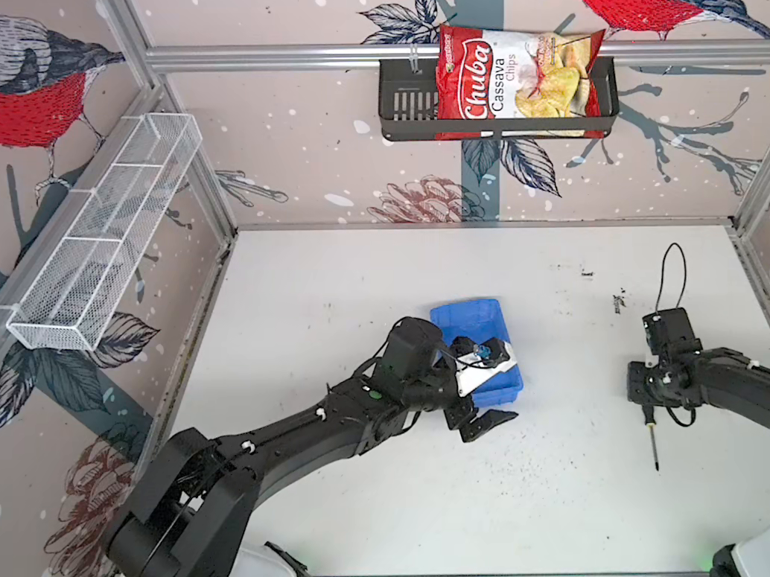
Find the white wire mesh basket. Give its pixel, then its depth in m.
(111, 221), 0.812 m
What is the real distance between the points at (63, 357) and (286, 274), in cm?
44.9
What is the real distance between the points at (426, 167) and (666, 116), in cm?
50.1
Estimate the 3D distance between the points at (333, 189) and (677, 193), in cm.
77.0
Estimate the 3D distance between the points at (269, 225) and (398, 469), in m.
0.686
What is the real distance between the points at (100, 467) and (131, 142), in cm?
51.4
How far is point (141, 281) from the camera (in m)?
0.970
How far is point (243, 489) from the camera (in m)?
0.440
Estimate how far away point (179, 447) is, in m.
0.461
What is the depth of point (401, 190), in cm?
121.8
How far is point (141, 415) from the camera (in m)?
0.959
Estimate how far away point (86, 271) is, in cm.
74.4
